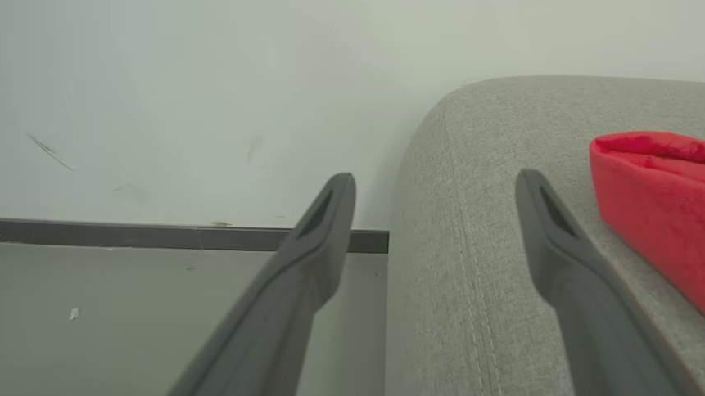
(1) Estimate how far the point at (471, 164) lies from the point at (58, 126) in the physical scene. Use cm. Return JSON.
Solution: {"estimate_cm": 48.9}
(2) Is the point at (115, 232) further back in the scene than the point at (573, 12)? Return JSON.
Solution: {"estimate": true}
(3) Is the point at (471, 164) more in the foreground than the point at (505, 99)? Return JSON.
Solution: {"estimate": true}
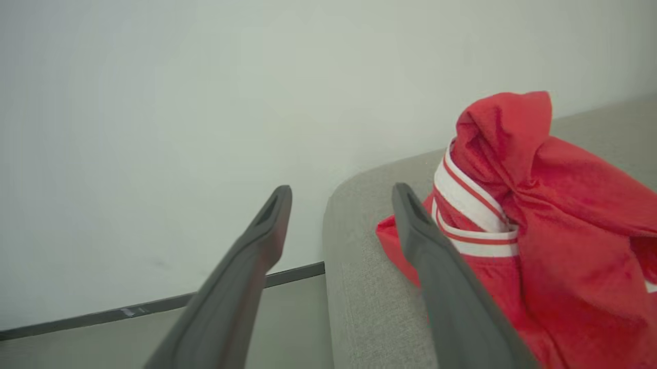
(4) Estimate how far the point at (482, 206) lies from the point at (443, 117) in the physical scene. Use cm. Return JSON.
Solution: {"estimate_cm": 35.7}
(5) Is the point at (443, 117) further back in the scene than the point at (356, 341)? Return JSON.
Solution: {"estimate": true}
(6) Is the point at (261, 186) more in the foreground than the point at (146, 19)? Return JSON.
Solution: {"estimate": false}
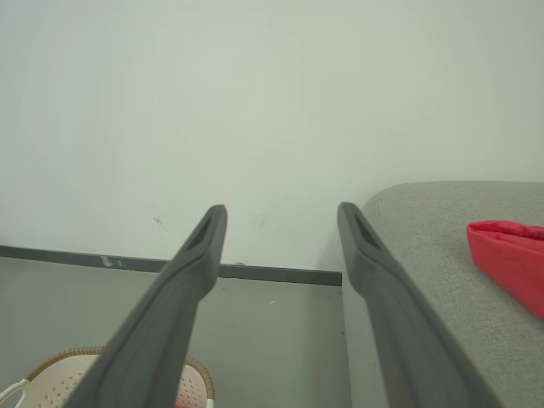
(7) Estimate how far the point at (319, 319) lies from the point at (77, 197) in the physical scene. Use cm. Return JSON.
Solution: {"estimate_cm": 62.4}
(8) Is the point at (319, 319) further back in the scene than the point at (506, 196)? Return JSON.
Solution: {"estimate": true}
(9) Is the point at (76, 289) more in the foreground than the point at (400, 123)? Return JSON.
Solution: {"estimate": false}
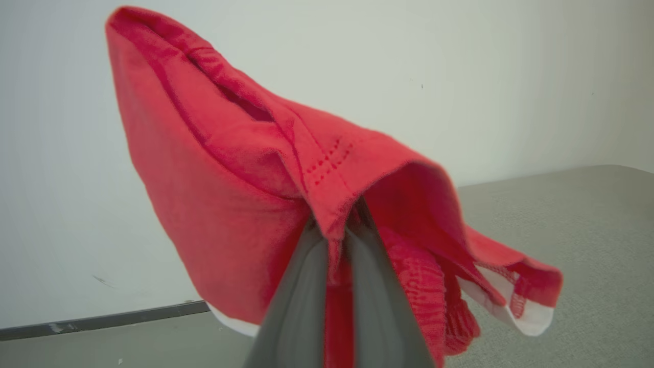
(10) Estimate how far the point at (426, 122) lies from the point at (271, 68) in the physical scene. Use cm. Return JSON.
Solution: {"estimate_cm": 32.9}
(11) Is the point at (426, 122) further back in the scene than the point at (312, 35)? Return JSON.
Solution: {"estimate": true}
(12) Is the point at (59, 257) more in the foreground than the point at (61, 70)? Return JSON.
Solution: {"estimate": false}
